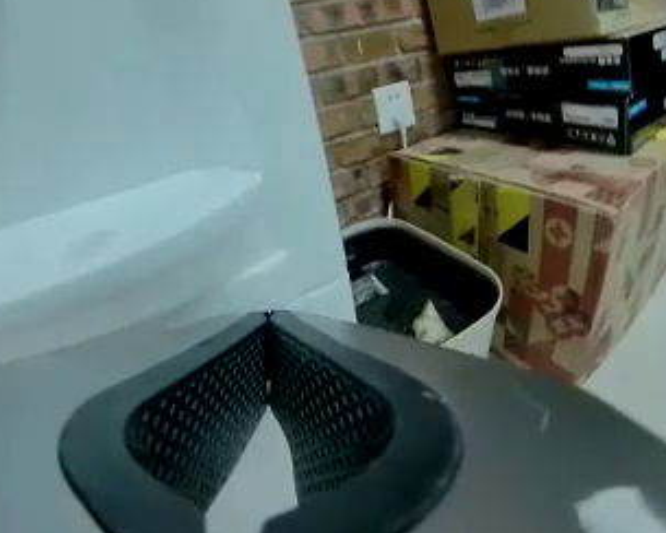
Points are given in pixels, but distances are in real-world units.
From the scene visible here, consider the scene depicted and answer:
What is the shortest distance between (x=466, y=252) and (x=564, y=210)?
0.18 metres

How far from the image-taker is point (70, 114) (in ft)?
0.31

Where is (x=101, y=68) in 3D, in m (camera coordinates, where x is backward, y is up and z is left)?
(-0.090, 0.071, 0.089)

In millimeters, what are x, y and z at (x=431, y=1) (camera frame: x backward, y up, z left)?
(-484, 475, -212)

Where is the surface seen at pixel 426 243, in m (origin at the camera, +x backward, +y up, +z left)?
(-0.485, 0.029, -0.135)

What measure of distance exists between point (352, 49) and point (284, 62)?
494 millimetres

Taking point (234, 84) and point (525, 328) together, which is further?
point (525, 328)

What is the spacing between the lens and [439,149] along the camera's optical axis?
1.811ft

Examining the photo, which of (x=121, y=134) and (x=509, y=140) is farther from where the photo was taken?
(x=509, y=140)

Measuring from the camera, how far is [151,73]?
0.10m

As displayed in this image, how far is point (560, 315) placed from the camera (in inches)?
16.18

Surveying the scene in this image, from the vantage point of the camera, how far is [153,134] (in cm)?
11.1

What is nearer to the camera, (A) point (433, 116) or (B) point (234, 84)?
(B) point (234, 84)

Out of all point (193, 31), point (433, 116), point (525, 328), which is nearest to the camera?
point (193, 31)

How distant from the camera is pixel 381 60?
520 millimetres

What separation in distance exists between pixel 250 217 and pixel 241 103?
4.3cm

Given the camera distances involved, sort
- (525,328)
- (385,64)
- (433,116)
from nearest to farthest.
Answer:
1. (525,328)
2. (385,64)
3. (433,116)

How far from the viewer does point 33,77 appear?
0.263ft

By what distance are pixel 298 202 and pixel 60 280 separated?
3.51 inches

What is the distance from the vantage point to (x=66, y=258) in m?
0.09

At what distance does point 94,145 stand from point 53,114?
22 mm

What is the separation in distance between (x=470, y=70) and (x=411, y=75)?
0.11 metres

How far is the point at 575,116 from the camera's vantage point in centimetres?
42.4
